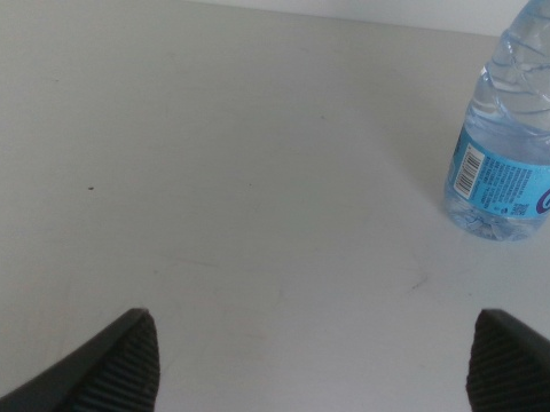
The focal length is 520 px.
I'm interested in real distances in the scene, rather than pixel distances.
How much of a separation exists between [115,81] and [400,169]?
24.8cm

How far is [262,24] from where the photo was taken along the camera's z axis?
0.563 m

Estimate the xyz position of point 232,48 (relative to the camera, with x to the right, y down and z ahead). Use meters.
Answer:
(-0.042, -0.153, 0.507)

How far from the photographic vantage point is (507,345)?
0.326ft

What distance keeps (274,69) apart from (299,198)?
0.189m

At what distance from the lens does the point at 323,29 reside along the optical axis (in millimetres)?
563

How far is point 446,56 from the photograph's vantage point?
52.8cm

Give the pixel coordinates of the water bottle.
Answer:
(525,132)

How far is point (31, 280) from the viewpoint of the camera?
272mm

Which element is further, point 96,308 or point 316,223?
point 316,223

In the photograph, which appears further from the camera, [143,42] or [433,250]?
[143,42]

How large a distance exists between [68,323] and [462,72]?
1.372 ft

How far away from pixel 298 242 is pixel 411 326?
0.081 meters

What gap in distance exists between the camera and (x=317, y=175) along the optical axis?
356 millimetres

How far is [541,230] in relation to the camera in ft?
1.067

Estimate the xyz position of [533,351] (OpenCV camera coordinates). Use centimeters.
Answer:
(4.7, 2.6, 9.3)

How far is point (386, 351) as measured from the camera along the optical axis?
0.249 meters

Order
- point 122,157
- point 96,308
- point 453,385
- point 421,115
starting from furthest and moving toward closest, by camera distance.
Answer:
1. point 421,115
2. point 122,157
3. point 96,308
4. point 453,385
